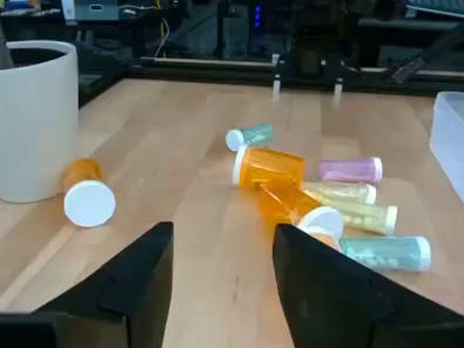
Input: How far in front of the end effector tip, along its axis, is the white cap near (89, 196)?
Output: about 22.0 cm
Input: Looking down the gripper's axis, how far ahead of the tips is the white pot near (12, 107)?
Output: about 23.5 cm
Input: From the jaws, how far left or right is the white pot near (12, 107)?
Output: 16.8 cm to the left
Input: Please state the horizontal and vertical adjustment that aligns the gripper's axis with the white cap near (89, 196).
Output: 10.3 cm to the left / 7.9 cm down
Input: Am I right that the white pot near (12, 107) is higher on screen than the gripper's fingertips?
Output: yes
